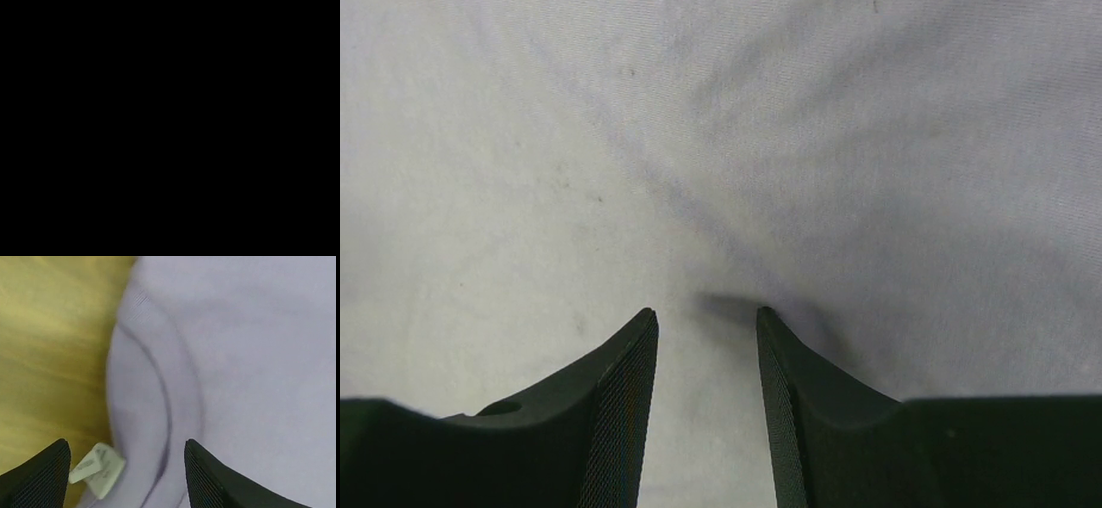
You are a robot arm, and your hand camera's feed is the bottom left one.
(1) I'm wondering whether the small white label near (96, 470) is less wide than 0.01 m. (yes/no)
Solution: no
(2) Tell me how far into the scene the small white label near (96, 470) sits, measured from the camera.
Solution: approximately 19.0 cm
